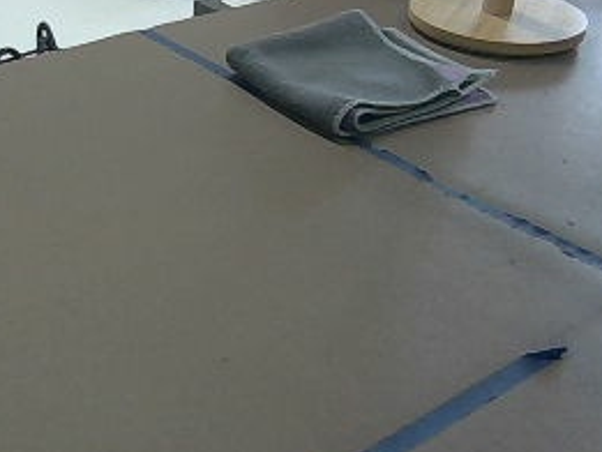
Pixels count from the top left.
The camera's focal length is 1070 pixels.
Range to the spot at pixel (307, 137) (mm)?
631 mm
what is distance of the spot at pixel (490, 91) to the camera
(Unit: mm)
716 mm
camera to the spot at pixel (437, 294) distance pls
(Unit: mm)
502 mm
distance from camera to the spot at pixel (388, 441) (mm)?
412 mm
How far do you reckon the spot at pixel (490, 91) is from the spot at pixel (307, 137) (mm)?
150 mm
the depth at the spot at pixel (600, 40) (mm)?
817 mm
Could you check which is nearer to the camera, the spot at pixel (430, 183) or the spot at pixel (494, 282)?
the spot at pixel (494, 282)
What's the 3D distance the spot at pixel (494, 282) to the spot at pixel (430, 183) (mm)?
97 mm
